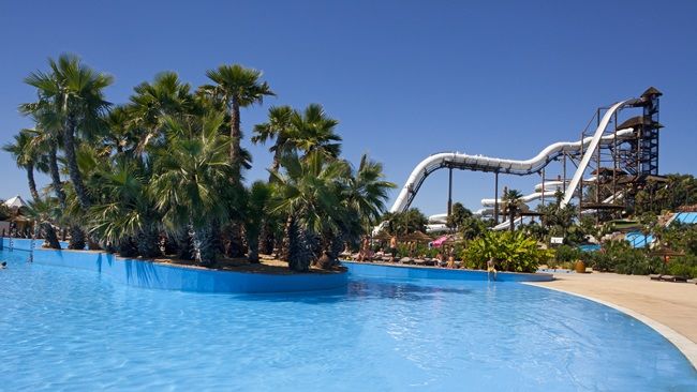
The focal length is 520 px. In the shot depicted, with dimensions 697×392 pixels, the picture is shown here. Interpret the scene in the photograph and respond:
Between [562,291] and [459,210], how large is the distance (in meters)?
37.7

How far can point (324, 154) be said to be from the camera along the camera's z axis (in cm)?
1831

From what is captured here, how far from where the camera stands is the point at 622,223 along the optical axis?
5384 centimetres

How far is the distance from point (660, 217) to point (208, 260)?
4899 cm

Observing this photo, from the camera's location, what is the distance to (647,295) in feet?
54.6

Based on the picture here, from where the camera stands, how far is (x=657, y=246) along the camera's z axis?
30.4 meters

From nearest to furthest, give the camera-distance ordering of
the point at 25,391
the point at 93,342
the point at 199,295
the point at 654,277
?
1. the point at 25,391
2. the point at 93,342
3. the point at 199,295
4. the point at 654,277

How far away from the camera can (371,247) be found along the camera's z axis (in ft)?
113

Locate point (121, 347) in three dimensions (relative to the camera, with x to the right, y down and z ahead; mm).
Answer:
(-3692, 2470, 8406)

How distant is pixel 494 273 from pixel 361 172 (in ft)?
26.4

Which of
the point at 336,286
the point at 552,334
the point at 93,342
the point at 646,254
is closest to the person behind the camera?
the point at 93,342

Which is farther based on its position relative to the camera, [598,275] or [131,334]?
[598,275]

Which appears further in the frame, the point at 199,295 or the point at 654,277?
the point at 654,277

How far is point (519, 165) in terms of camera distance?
62.3m

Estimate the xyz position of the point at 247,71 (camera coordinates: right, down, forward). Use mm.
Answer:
(-3833, -4726, 19531)

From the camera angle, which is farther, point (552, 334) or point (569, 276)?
point (569, 276)

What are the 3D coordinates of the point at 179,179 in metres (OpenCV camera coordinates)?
(-4.93, -0.49, 15.09)

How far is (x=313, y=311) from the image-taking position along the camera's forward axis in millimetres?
12852

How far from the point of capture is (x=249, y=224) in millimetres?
17828

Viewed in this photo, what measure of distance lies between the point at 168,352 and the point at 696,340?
8.96 m

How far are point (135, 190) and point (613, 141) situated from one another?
59.4 meters

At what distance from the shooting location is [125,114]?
21016 mm

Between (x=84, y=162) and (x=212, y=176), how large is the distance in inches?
302
